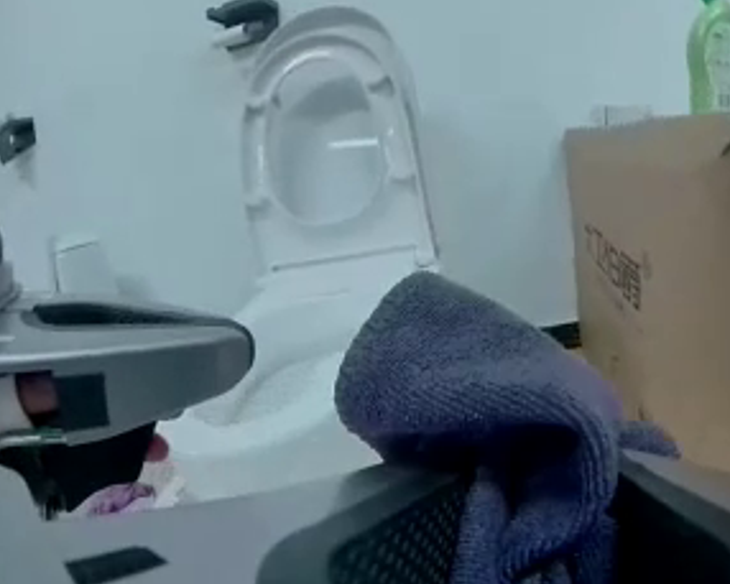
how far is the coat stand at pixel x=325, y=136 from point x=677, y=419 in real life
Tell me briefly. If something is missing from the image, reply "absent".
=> absent
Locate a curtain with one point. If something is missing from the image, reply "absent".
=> absent
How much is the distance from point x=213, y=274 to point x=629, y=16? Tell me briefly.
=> Roughly 135.5 cm in a straight line.
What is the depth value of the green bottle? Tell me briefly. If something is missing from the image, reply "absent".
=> The green bottle sits about 30.5 cm away.
